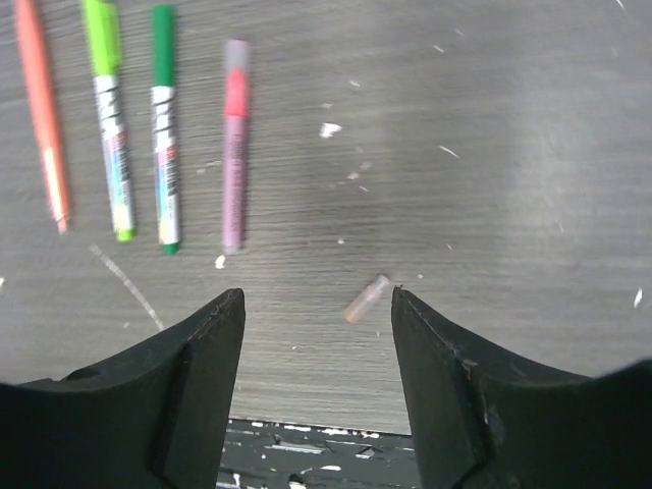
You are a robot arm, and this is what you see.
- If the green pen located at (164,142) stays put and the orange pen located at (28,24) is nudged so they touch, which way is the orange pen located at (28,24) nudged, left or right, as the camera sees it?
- right
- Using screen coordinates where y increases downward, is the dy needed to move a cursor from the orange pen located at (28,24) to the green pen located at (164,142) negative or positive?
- positive
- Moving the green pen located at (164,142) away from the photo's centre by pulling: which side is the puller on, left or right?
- left
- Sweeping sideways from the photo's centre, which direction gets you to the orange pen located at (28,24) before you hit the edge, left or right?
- left
